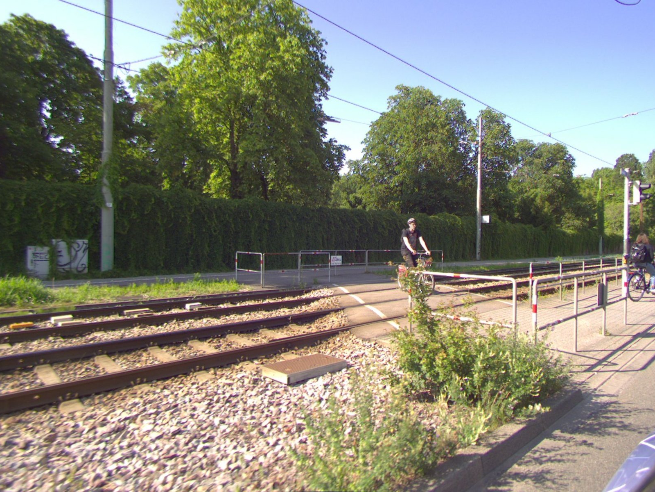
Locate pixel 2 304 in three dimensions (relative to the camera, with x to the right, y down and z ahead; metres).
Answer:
(-6.55, 1.14, 8.21)

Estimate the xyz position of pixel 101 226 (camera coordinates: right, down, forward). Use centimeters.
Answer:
(-750, -62, 1347)

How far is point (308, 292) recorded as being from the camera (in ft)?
38.8

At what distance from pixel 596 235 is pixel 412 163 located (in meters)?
33.4

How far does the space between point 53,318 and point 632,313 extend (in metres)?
11.5

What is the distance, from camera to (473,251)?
3157 cm

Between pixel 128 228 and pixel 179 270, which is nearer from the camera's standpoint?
pixel 128 228

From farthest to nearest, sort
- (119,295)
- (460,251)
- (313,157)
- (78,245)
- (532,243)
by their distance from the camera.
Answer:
(532,243), (460,251), (313,157), (78,245), (119,295)

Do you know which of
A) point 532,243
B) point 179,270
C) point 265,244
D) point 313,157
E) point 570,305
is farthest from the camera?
point 532,243

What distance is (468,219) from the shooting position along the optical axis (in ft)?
101

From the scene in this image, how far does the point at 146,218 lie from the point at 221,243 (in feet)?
10.1

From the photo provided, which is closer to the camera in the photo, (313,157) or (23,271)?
(23,271)

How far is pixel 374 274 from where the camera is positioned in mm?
17283

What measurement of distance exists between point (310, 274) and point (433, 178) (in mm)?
20426

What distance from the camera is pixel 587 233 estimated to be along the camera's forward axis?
51.0m

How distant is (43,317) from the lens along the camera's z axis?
7588mm

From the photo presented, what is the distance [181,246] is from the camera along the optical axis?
1554 cm

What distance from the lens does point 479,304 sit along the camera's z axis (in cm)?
912

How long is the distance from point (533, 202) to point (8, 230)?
144 feet

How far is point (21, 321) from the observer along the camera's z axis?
7.34 m

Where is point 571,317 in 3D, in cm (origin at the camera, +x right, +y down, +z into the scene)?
(473, 134, 790)

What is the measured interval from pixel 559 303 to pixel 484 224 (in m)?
23.6

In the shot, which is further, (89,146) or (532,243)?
(532,243)
